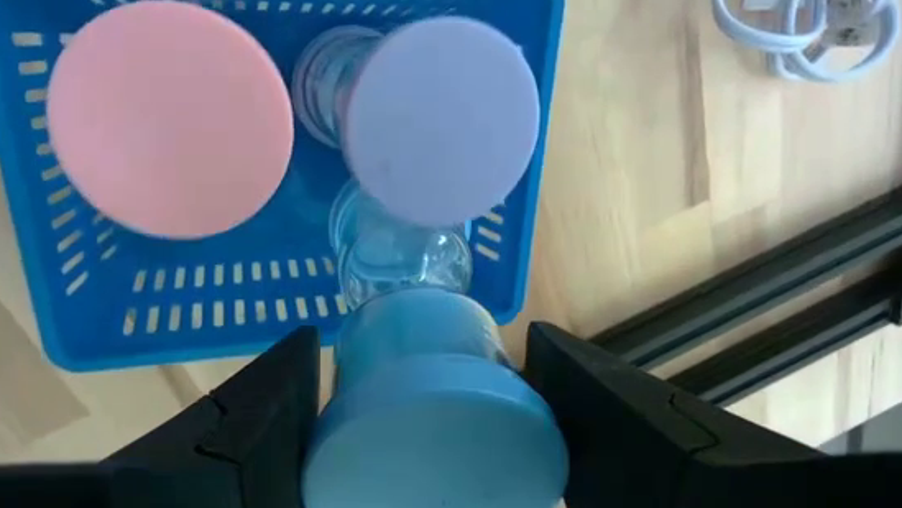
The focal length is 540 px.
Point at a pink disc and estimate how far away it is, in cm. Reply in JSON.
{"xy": [168, 104], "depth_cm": 9.8}
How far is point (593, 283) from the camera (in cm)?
26.7
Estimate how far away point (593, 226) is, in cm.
25.4
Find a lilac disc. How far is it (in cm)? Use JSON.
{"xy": [442, 109], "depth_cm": 11.1}
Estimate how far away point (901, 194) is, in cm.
29.0
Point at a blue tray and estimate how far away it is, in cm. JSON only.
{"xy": [143, 300], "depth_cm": 18.3}
